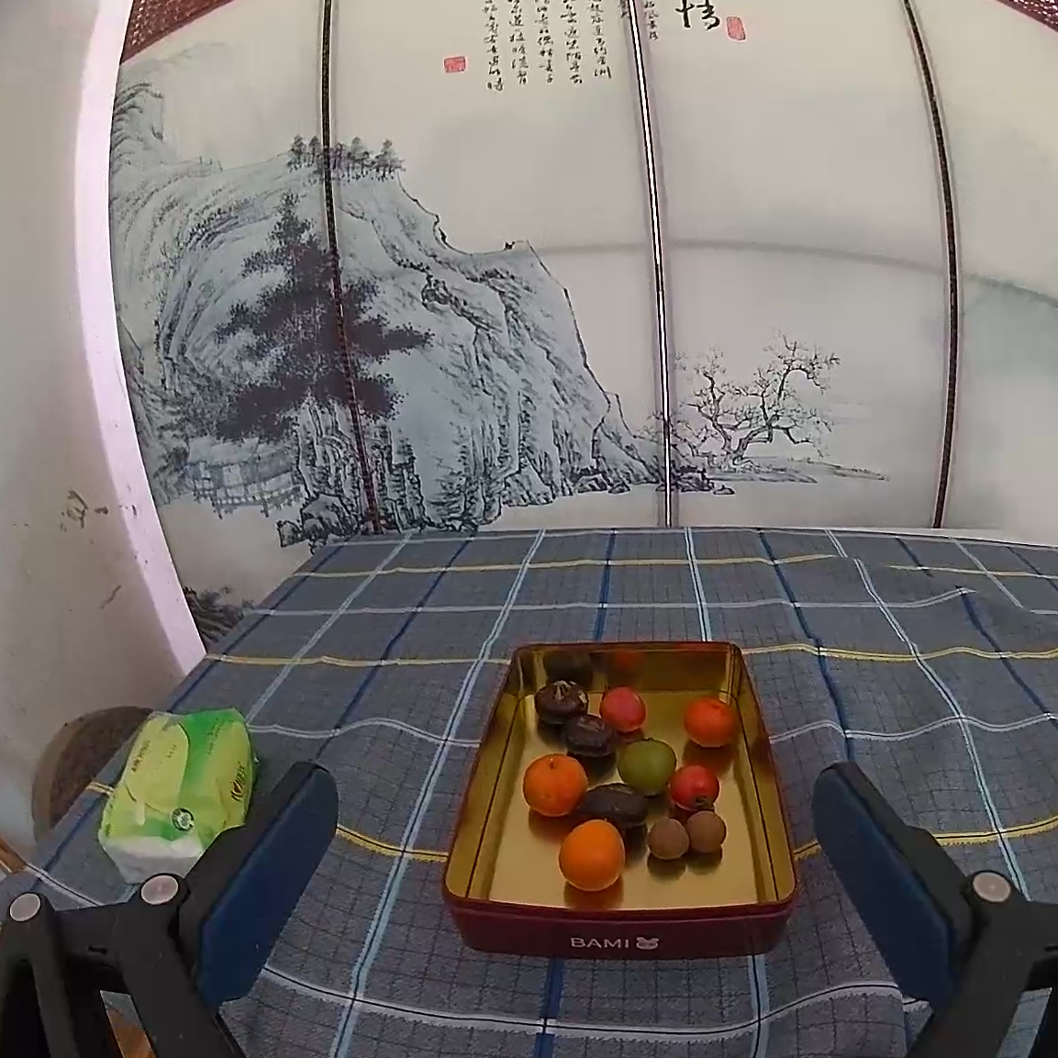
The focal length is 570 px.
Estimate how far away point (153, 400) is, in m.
0.790
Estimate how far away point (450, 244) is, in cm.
71.4
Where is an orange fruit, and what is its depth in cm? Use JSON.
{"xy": [590, 856], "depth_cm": 28.2}
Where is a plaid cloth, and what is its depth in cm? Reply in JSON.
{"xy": [1003, 686], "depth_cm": 40.4}
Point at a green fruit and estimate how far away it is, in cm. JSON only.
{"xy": [647, 765], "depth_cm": 34.7}
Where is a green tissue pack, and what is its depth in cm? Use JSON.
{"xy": [183, 790], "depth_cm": 29.3}
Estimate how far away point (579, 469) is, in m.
0.894
